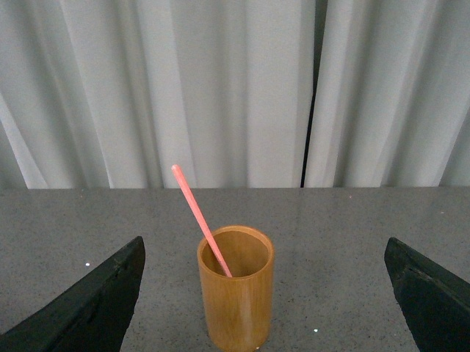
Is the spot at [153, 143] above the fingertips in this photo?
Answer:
Yes.
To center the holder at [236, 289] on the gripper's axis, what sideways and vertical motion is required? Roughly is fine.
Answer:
Move the gripper 0.01 metres left and 0.16 metres down.
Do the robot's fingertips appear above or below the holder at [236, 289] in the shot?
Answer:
In the shot, the robot's fingertips are above the holder at [236, 289].
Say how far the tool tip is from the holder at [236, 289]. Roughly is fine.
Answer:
0.20 metres, roughly.
